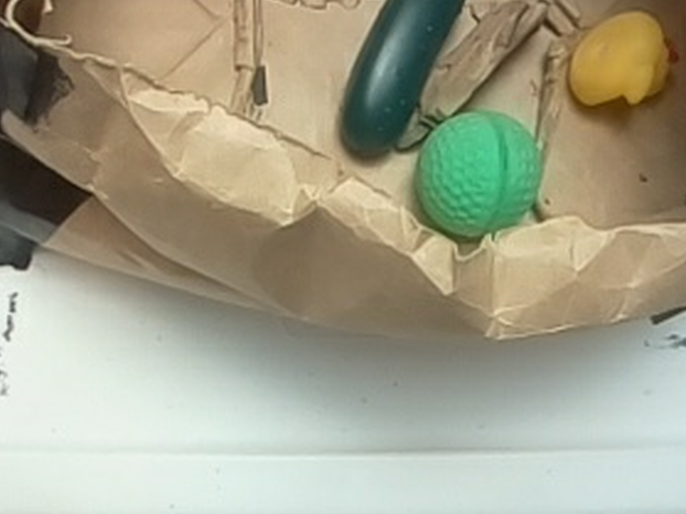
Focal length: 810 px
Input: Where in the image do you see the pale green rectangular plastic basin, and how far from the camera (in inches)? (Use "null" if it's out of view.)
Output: null
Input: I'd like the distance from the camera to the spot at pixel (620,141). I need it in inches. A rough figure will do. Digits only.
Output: 12
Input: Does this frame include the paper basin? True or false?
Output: true
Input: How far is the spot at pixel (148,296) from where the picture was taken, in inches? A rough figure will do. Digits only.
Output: 11
